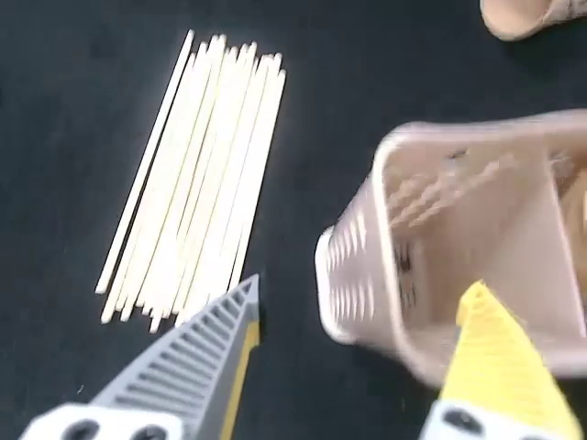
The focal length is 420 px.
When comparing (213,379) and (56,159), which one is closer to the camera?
(213,379)

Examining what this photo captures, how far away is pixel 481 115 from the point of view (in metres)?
0.314

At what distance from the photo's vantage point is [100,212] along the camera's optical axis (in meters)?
0.283

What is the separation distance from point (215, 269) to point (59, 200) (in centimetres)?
11.7

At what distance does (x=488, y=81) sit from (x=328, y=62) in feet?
0.404

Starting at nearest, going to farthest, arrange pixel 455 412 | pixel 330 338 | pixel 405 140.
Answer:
pixel 455 412 → pixel 405 140 → pixel 330 338

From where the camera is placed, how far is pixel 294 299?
0.276 metres

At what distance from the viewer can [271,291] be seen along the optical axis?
0.907 ft

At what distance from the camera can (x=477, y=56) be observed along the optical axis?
0.323 metres

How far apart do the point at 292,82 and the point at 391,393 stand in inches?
8.90

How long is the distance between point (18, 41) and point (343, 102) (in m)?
0.243

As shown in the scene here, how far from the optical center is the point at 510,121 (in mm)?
315

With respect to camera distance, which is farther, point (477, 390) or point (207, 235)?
point (207, 235)

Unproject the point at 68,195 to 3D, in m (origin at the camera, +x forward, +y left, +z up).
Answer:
(0.284, 0.146, 0.013)

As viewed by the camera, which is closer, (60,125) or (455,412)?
(455,412)

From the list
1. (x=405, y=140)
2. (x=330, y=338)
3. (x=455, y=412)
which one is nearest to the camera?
(x=455, y=412)

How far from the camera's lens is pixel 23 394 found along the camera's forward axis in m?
0.259

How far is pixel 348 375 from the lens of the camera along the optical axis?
0.882 ft

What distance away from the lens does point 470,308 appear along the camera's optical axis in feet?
0.360

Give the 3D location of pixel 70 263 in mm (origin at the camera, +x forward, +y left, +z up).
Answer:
(275, 140, -32)

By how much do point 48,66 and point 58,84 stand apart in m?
0.017

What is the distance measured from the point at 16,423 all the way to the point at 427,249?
0.284 meters

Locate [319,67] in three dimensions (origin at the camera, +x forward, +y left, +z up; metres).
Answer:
(0.313, -0.027, 0.111)
